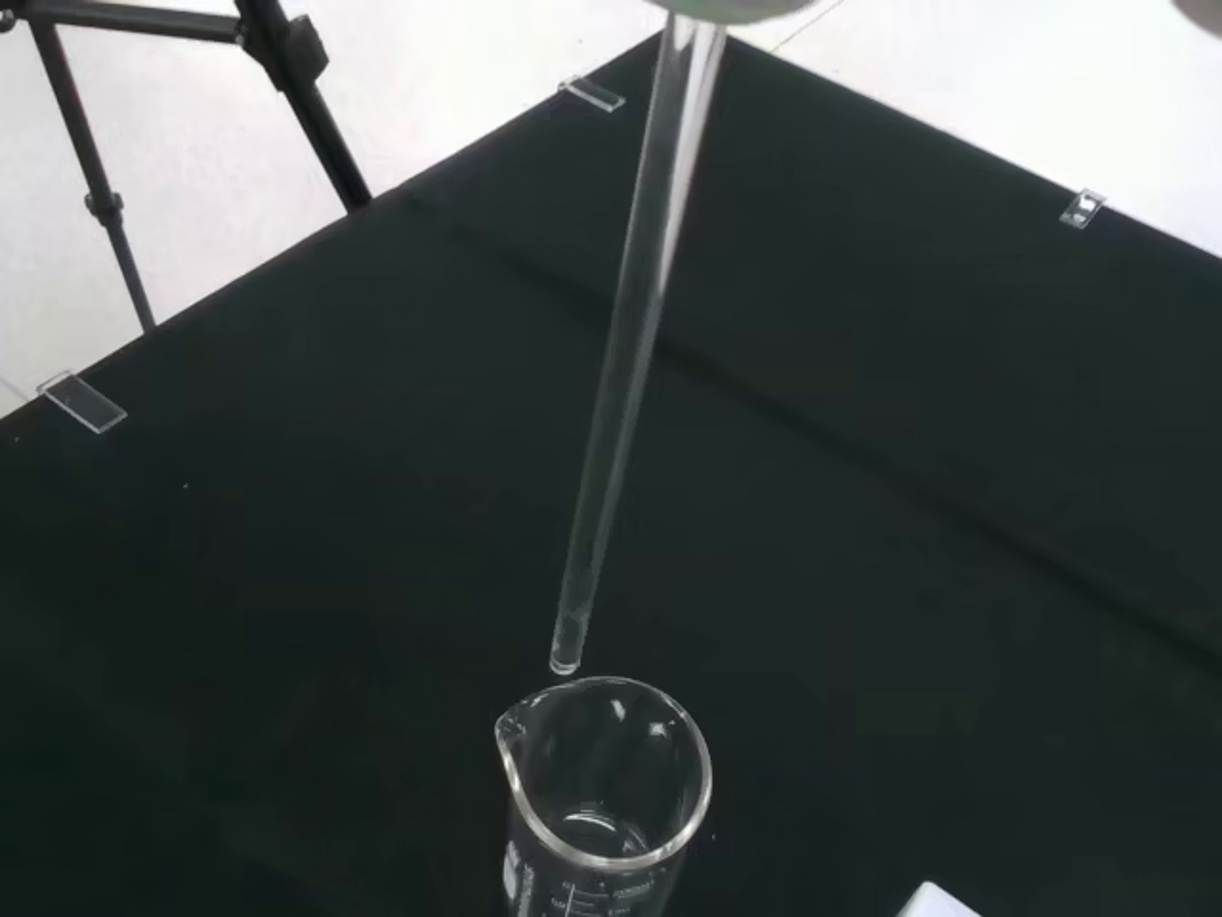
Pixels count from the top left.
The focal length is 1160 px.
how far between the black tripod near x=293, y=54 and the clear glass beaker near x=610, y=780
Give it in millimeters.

511

